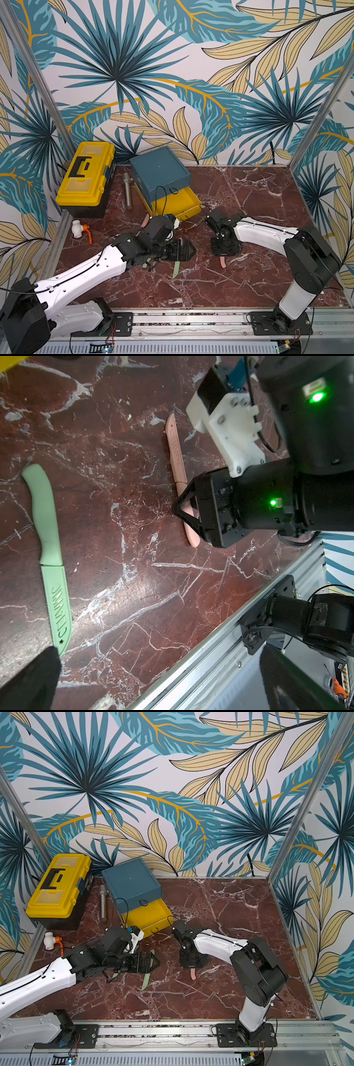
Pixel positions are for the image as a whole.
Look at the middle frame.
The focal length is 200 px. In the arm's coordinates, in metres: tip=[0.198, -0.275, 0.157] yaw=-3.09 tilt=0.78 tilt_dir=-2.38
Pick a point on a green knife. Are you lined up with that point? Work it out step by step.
Green knife: at (50, 533)
Spot straight below the gripper: (75, 591)
Offset right in the picture ≈ -0.024 m
Offset up in the picture ≈ 0.055 m
Picture right, in the arm's axes = (cos(yaw), sin(yaw)) = (cos(-3.09), sin(-3.09)) = (-0.999, -0.052)
Picture up, in the arm's axes = (-sin(yaw), cos(yaw)) = (0.052, -0.999)
Move = offset right * picture right + offset up * picture up = -0.024 * (-0.999, -0.052) + 0.055 * (0.052, -0.999) = (0.027, -0.054) m
New position = tip + move = (0.198, -0.275) + (0.027, -0.054) = (0.225, -0.329) m
Distance to move = sqrt(0.027^2 + (-0.054)^2) = 0.060 m
Lined up (within 0.02 m)? 0.060 >= 0.02, so no
